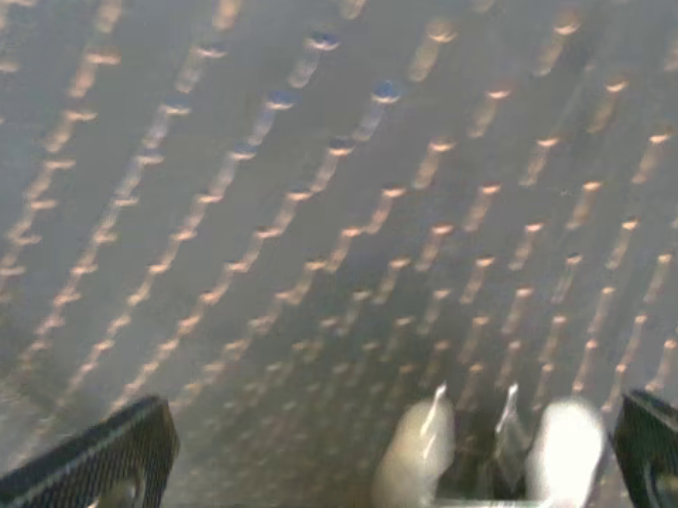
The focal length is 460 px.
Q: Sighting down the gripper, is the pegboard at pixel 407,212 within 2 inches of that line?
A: yes
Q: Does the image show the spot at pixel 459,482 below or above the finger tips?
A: below
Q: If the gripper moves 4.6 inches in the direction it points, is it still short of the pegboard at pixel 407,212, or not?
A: no
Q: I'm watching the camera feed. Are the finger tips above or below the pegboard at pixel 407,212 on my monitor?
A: below
